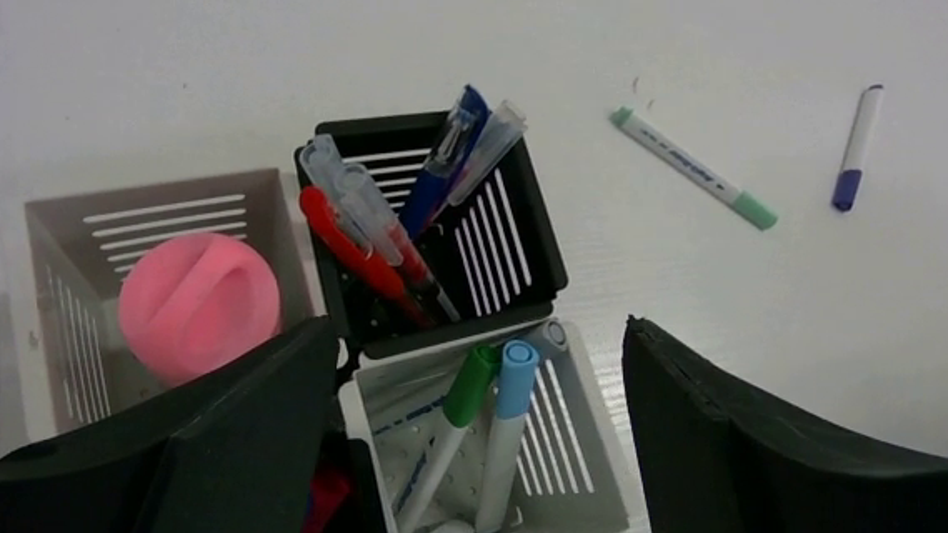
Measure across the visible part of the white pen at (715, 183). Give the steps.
True size ≈ 12.3 cm
Endpoints: (615, 113), (773, 224)
Size in pixels = √((773 − 615)² + (224 − 113)²) = 193 px
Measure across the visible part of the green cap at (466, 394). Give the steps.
True size ≈ 3.1 cm
Endpoints: (453, 423), (490, 346)
Size in pixels = √((490 − 453)² + (423 − 346)²) = 85 px
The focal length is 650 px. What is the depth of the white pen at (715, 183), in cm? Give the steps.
Depth = focal length × true size ÷ size in pixels = 650 × 12.3 ÷ 193 = 41.4 cm
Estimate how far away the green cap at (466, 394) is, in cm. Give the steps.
Depth = focal length × true size ÷ size in pixels = 650 × 3.1 ÷ 85 = 23.7 cm
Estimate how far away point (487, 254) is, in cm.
28.5
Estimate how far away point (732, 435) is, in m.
0.08
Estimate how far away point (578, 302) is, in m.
0.36
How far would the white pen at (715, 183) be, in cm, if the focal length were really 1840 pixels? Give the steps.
Depth = focal length × true size ÷ size in pixels = 1840 × 12.3 ÷ 193 = 117.3 cm
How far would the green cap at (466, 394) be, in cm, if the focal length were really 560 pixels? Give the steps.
Depth = focal length × true size ÷ size in pixels = 560 × 3.1 ÷ 85 = 20.4 cm
